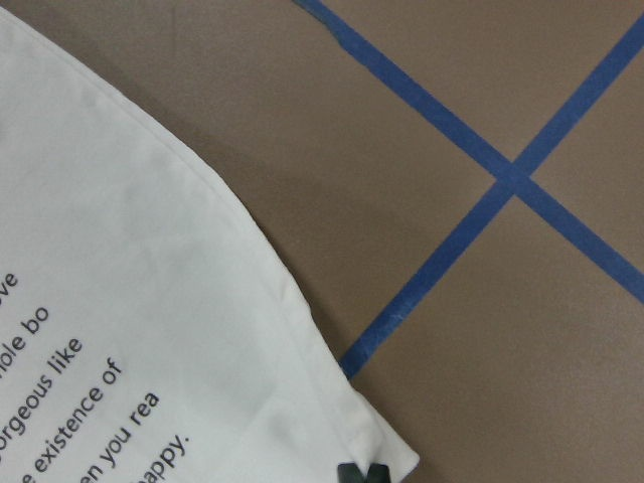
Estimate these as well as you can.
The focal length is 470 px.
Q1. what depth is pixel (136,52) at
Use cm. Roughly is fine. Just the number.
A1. 23

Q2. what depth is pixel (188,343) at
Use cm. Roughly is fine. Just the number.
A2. 19

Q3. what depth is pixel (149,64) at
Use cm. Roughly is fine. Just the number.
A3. 22

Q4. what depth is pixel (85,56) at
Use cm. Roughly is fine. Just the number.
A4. 23

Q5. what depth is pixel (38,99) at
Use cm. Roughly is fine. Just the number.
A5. 21

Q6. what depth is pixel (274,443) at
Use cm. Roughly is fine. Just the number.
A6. 18

